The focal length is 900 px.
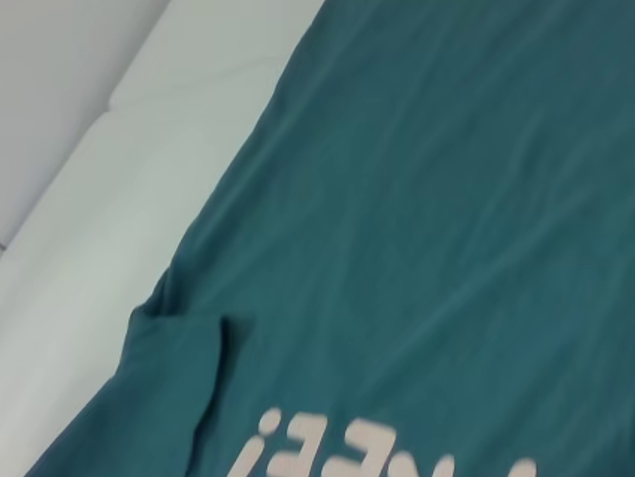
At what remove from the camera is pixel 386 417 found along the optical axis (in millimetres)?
394

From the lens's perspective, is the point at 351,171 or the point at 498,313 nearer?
the point at 498,313

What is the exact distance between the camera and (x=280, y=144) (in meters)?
0.614

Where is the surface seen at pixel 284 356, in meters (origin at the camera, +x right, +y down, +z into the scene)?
(-0.017, 0.062, 0.472)

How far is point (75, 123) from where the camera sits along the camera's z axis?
0.986 metres

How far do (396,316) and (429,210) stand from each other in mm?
64

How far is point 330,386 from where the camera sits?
43.2cm

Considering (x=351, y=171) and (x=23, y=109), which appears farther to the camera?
(x=23, y=109)

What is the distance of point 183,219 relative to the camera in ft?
2.203

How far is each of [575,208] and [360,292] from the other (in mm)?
118

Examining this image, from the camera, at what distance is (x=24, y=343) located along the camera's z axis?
2.433ft

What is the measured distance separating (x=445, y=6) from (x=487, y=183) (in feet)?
0.594

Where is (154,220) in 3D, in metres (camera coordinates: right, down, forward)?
(-0.128, -0.014, 0.705)

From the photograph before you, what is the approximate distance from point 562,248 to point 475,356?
2.27 inches

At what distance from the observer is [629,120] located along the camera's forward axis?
0.406m

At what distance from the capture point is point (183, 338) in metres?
0.527

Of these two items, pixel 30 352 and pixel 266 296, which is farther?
pixel 30 352

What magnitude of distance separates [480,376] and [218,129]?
1.338 ft

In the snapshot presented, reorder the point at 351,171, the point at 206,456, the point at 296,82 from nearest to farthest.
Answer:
the point at 206,456 → the point at 351,171 → the point at 296,82

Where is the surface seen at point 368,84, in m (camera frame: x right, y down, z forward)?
(0.032, -0.099, 0.587)

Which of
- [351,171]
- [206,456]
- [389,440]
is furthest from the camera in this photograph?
[351,171]

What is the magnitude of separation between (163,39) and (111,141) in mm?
144

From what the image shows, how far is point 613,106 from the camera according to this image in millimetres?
419
